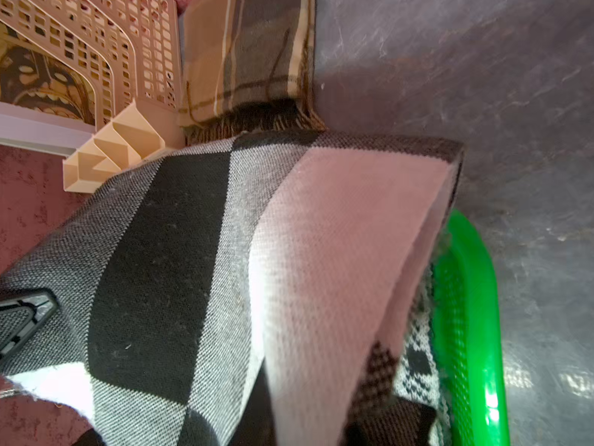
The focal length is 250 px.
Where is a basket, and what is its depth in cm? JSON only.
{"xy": [465, 319], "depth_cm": 17.1}
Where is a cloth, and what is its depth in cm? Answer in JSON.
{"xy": [246, 33], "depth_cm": 38.6}
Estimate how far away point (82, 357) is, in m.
0.182
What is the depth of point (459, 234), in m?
0.172
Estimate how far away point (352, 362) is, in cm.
6.3
